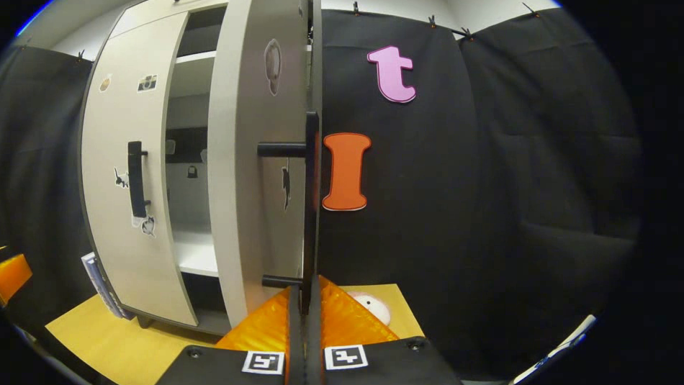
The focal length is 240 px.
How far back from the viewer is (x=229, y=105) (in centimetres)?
9.5

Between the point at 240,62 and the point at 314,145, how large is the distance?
0.063 m

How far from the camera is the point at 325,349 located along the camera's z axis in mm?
67

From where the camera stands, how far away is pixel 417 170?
92.3 cm

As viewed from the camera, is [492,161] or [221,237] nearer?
[221,237]

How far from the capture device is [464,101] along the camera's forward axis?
90.8 centimetres

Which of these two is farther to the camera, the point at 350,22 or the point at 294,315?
the point at 350,22

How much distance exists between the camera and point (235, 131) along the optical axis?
0.329ft

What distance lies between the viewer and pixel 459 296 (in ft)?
3.143

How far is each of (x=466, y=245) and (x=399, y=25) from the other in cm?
122.1

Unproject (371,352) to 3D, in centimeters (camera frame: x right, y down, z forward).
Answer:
(1.4, 6.5, 6.3)

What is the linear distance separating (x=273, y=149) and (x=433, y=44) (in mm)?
1188

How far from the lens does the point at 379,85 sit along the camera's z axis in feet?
2.722

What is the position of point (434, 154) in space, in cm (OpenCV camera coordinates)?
(40.4, -18.0, 92.4)

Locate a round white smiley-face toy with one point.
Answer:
[371, 306]

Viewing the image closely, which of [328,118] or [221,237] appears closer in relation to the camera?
[221,237]

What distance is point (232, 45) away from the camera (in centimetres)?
8.7

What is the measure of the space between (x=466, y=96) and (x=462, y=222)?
2.219 ft
